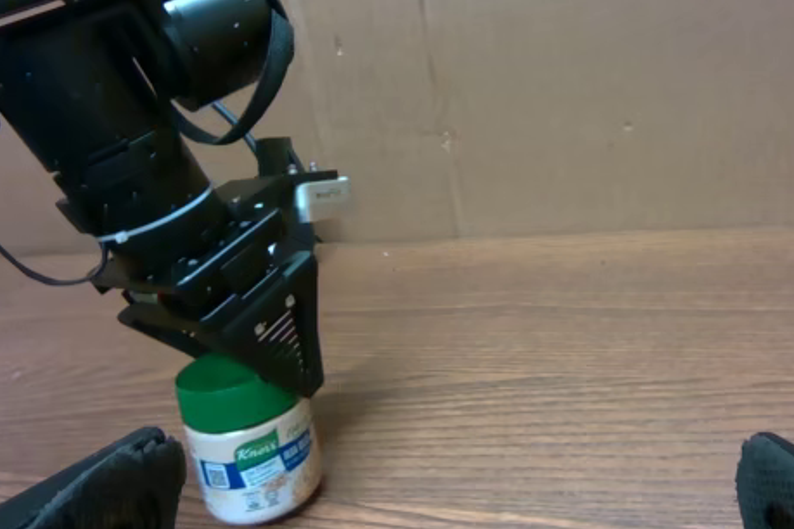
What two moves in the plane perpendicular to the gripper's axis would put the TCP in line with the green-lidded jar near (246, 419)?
left: 0.115 meters; down: 0.124 meters
